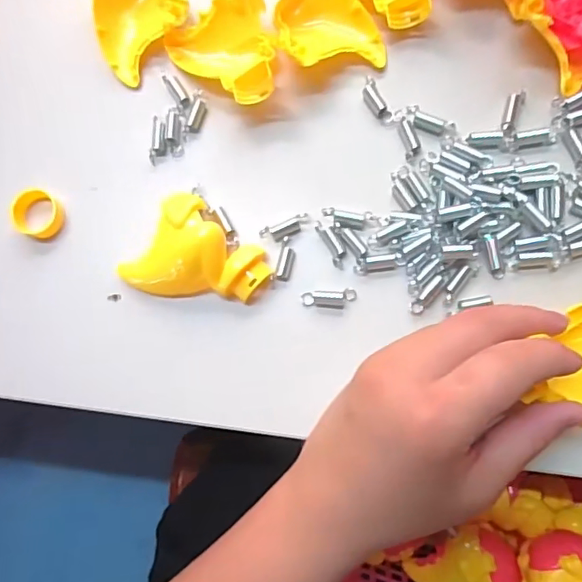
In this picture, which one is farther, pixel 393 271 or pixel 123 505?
pixel 123 505

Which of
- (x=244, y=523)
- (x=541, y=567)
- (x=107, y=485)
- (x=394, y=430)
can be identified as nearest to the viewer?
(x=394, y=430)

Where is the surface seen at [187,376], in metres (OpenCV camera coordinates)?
(-0.055, 0.046, 0.276)

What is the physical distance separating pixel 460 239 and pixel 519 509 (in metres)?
0.18

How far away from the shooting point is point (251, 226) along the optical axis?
282mm

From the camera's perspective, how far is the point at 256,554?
0.25 metres

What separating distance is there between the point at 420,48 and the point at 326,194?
0.314 ft

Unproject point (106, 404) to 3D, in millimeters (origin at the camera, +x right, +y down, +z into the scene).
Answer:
(-98, 60, 273)

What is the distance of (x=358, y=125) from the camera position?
290 millimetres

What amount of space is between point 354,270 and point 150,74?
160 millimetres

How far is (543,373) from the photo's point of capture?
20.5 cm

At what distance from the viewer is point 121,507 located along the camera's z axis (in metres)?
1.29

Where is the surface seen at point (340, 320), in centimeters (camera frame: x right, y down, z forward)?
(2.6, 1.6, 27.5)

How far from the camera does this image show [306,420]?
265 mm

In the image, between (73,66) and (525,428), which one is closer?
(525,428)

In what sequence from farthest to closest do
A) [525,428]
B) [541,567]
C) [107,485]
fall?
[107,485], [541,567], [525,428]

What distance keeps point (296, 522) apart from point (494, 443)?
0.310 feet

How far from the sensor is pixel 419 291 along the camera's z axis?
0.27 meters

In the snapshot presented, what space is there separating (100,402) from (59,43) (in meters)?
0.21

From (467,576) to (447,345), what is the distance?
174 millimetres

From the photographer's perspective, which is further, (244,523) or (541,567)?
(541,567)

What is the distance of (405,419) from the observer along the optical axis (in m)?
0.20

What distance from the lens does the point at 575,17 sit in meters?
0.28
